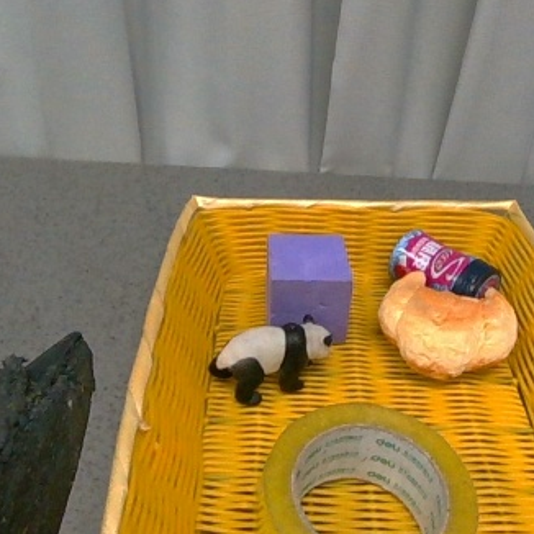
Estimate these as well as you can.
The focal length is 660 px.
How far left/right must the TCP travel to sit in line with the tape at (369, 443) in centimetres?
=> Right 3.1 centimeters.
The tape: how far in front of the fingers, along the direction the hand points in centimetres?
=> 18.4 centimeters.
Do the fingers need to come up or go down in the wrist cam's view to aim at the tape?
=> Down.
